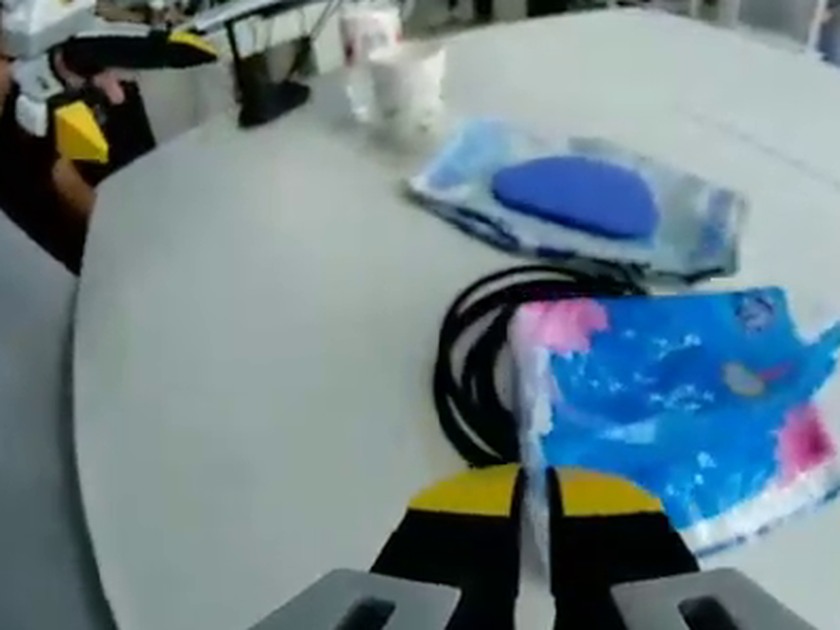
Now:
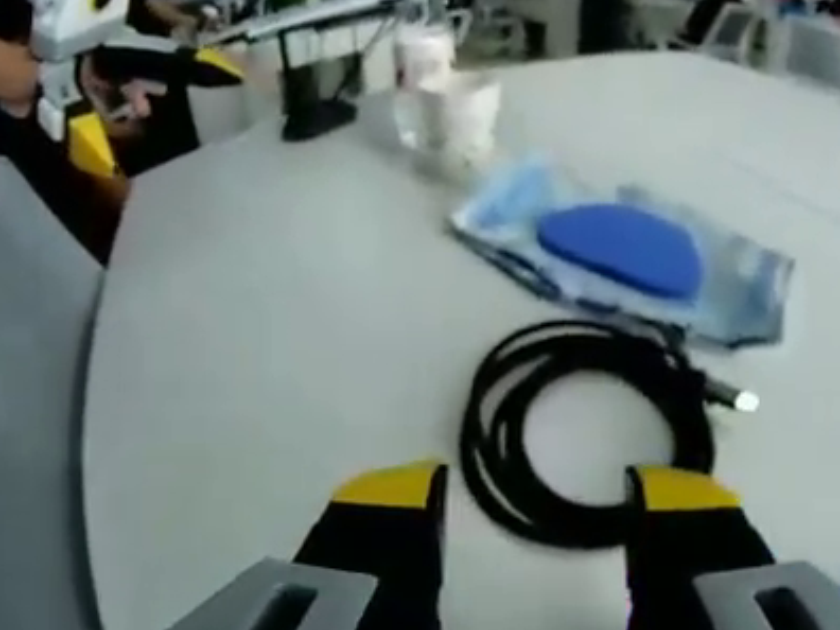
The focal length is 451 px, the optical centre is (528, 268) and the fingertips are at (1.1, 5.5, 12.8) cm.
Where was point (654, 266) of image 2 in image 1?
[609, 211]
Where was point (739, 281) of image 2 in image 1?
[694, 219]
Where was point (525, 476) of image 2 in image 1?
[499, 419]
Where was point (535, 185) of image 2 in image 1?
[489, 145]
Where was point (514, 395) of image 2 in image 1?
[482, 342]
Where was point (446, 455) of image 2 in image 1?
[421, 407]
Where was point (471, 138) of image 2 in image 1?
[424, 105]
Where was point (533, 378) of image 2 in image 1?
[499, 324]
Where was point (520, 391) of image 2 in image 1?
[488, 338]
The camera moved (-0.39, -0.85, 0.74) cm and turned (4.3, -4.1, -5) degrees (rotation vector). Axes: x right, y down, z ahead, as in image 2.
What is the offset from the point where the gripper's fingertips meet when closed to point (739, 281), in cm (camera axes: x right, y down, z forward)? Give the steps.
In image 1: (694, 219)
Lens distortion: too large to triangulate
Depth ≈ 24.4 cm
Right of the camera ≈ 12.3 cm
Down from the camera ≈ 0.7 cm
Offset = (right, down, depth) − fingertips = (12.3, 0.7, 24.4) − (1.1, 5.5, 12.8) = (11.2, -4.8, 11.6) cm
Between the fingers? no
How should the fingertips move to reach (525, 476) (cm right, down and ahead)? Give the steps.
In image 1: (499, 419)
Lens distortion: too large to triangulate
Depth ≈ 15.7 cm
Right of the camera ≈ -0.1 cm
Down from the camera ≈ 7.8 cm
Offset = (right, down, depth) − fingertips = (-0.1, 7.8, 15.7) − (1.1, 5.5, 12.8) = (-1.2, 2.3, 2.9) cm
Between the fingers? no
